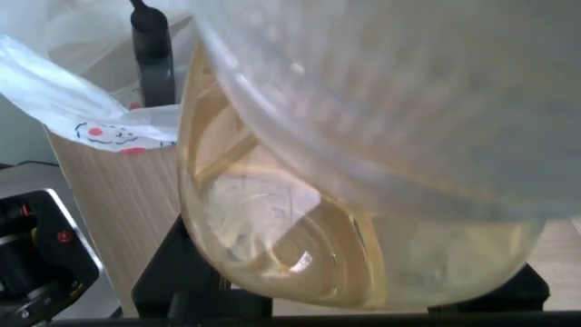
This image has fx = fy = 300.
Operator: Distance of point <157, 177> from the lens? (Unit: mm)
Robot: 347 millimetres
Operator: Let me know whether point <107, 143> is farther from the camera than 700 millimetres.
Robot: nope
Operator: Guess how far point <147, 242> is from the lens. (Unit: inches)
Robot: 12.7 inches
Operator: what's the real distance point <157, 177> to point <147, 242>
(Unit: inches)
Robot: 2.9 inches
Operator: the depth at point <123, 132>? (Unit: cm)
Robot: 29.2 centimetres
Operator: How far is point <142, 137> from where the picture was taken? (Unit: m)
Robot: 0.308 metres
